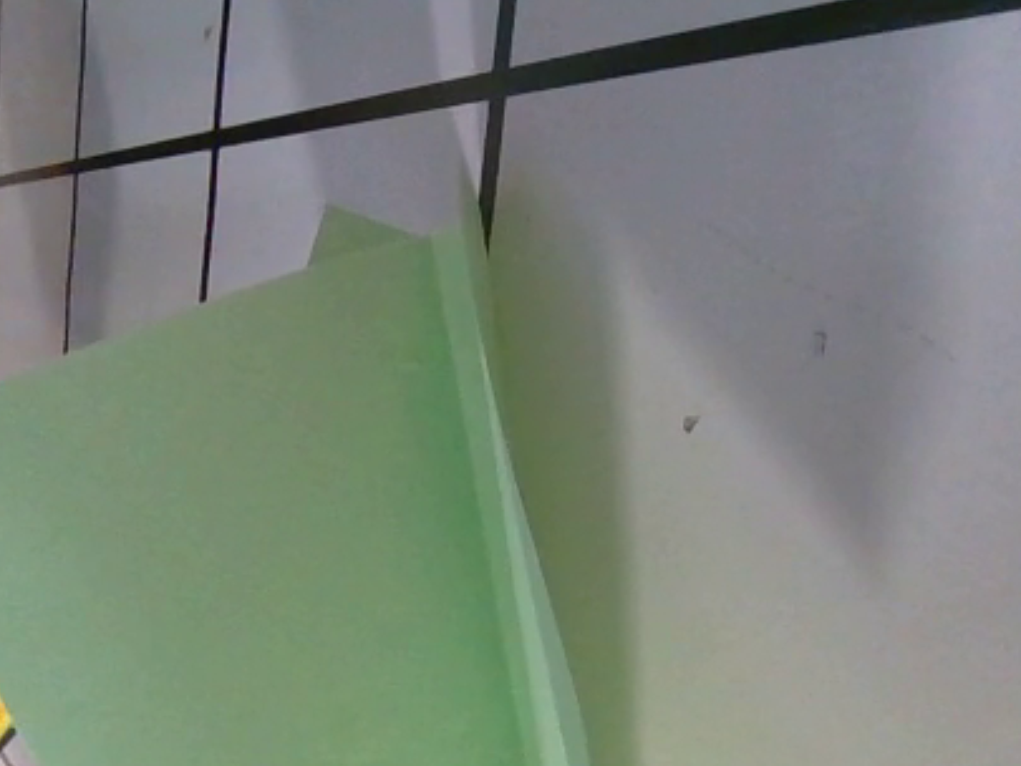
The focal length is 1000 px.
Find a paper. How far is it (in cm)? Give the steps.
Pixel: (225, 540)
Endpoints: (22, 730), (516, 488)
Apparent size = √((516 − 22)² + (730 − 488)²) = 550 px
Actual size ≈ 6.7 cm
Depth = focal length × actual size ÷ apparent size = 1000 × 6.7 ÷ 550 = 12.2 cm
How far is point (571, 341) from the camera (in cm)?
13.1
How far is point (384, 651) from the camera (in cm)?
12.7
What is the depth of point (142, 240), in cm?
24.7
